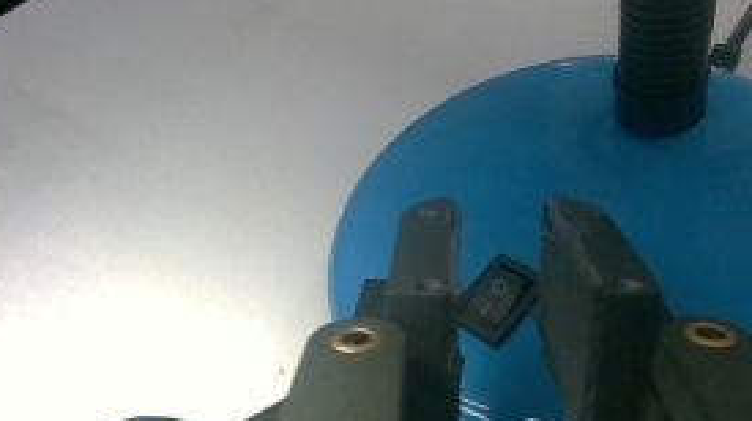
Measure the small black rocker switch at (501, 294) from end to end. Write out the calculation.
Real size ≈ 2.0 cm
Edge pixels: (470, 333), (524, 267)
Size in the image = √((524 - 470)² + (333 - 267)²) = 85 px
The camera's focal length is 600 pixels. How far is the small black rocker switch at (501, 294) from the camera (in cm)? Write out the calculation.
Distance from the camera = focal length · real size / size in the image = 600 · 2.0 / 85 = 14.1 cm
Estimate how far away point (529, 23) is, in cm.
24.5
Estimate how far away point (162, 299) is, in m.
0.194
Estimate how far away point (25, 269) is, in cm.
21.9
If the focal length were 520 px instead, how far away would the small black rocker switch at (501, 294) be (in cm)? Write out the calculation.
Distance from the camera = focal length · real size / size in the image = 520 · 2.0 / 85 = 12.2 cm
